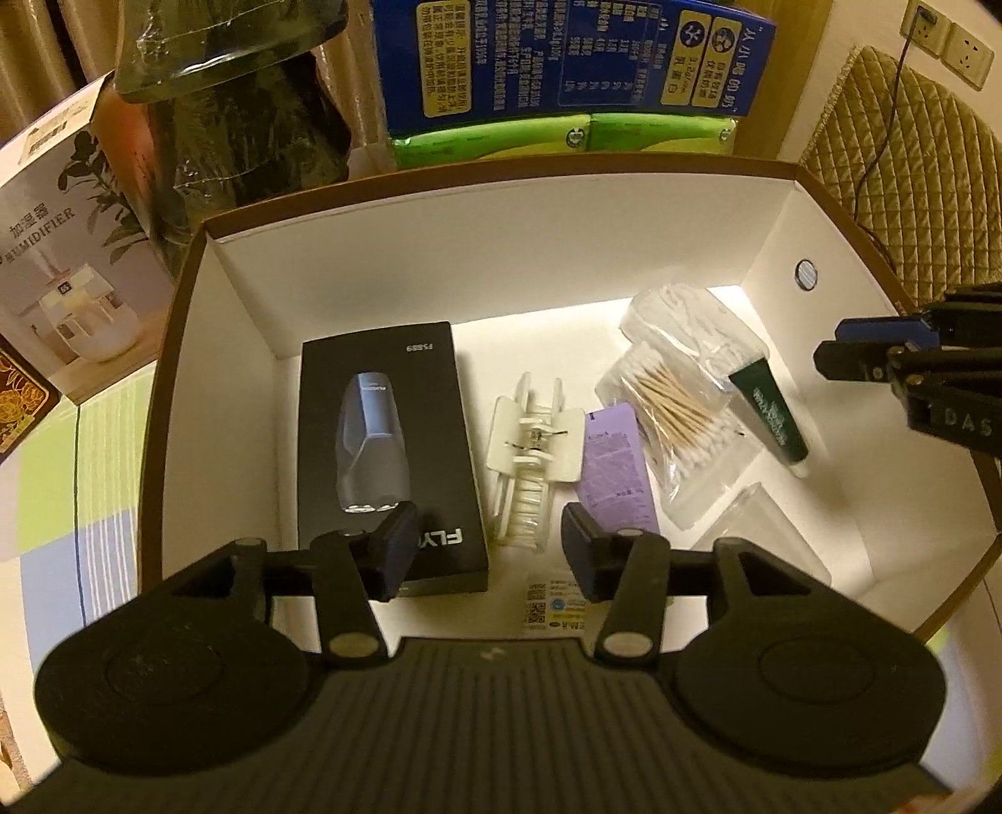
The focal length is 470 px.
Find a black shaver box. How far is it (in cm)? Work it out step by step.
Pixel: (387, 451)
Endpoints: (296, 477), (470, 454)
Size in the image = √((470 − 296)² + (477 − 454)²) = 176 px
Actual size ≈ 7.8 cm
Distance = focal length × actual size / size in the image = 470 × 7.8 / 176 = 20.8 cm
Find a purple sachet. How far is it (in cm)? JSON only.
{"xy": [616, 464], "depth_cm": 22.9}
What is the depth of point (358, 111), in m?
0.239
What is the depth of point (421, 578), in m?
0.176
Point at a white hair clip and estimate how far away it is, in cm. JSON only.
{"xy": [526, 451], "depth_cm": 20.6}
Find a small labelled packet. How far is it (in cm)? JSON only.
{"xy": [552, 600], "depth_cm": 19.4}
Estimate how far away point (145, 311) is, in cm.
24.2
